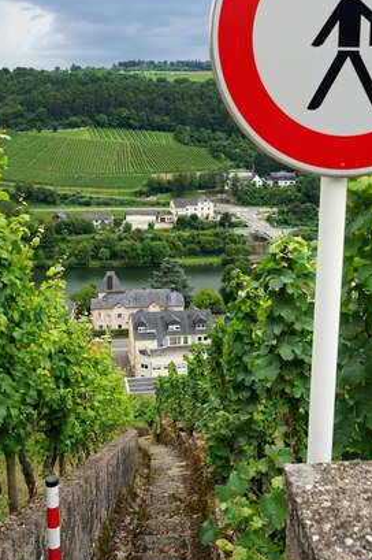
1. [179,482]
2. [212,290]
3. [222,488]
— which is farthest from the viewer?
[212,290]

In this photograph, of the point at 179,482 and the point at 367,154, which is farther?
the point at 179,482

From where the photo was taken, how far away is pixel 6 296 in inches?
241

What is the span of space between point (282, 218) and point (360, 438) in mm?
63544

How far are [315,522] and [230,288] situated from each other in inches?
311

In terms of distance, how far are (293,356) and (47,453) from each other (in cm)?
660

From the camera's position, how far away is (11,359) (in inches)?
255

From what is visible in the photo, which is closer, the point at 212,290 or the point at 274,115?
the point at 274,115

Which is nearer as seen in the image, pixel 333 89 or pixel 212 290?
pixel 333 89

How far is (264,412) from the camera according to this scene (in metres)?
7.57

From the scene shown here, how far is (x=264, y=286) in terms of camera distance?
18.7 feet

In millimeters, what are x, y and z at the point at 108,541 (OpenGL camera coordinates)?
(-885, -3007, -7482)

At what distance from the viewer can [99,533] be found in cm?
688

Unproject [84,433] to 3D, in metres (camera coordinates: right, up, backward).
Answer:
(-1.87, -2.81, -11.84)

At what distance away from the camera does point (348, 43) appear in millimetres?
1483

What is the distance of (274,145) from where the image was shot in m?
1.59

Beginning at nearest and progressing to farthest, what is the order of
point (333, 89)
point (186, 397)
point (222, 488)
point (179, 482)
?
1. point (333, 89)
2. point (222, 488)
3. point (179, 482)
4. point (186, 397)

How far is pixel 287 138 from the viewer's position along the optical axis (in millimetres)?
1582

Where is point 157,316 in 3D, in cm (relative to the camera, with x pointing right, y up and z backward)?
(-295, -389, -6709)

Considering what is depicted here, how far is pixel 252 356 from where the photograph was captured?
5.91 metres

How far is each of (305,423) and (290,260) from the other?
1.55 meters

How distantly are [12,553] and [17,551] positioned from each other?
7 cm

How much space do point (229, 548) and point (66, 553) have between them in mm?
3015
